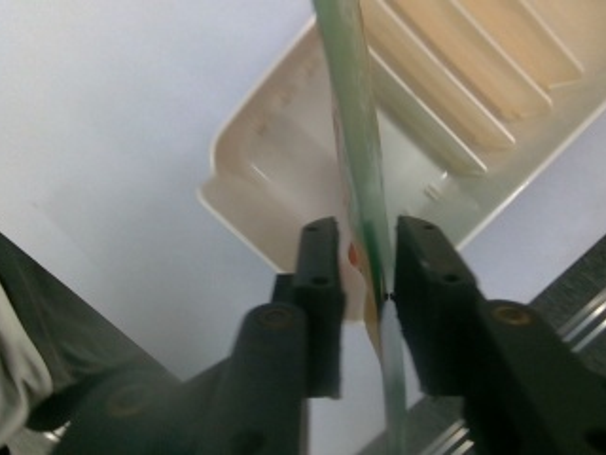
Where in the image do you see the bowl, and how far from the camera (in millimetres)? Not in this picture.
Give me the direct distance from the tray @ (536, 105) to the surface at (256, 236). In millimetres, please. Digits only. 185
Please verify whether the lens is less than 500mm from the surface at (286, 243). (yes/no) Yes.
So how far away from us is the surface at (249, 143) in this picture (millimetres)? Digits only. 295
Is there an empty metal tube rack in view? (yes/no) No.
